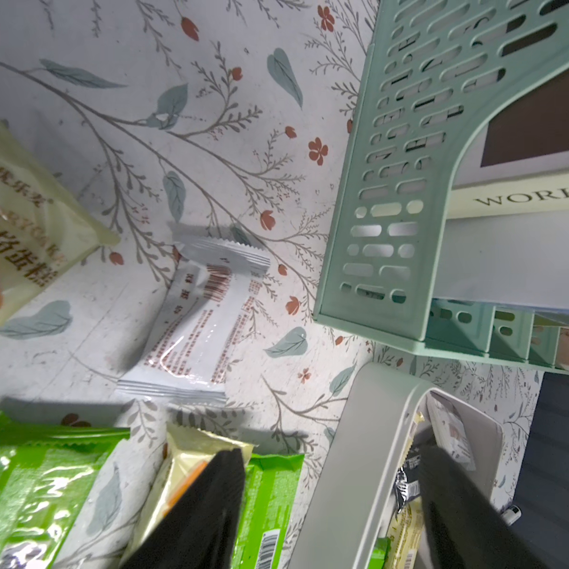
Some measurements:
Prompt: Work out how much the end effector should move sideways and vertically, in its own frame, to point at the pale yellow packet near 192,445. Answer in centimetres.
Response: 7.0 cm left; 5.8 cm down.

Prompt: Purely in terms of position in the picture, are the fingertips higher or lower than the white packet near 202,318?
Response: Lower.

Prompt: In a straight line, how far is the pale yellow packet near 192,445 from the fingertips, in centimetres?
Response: 10.4 cm.

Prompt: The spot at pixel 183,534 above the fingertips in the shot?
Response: No.

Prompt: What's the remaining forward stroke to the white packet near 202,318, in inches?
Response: 2.8 in.

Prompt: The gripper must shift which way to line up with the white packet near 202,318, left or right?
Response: Left.

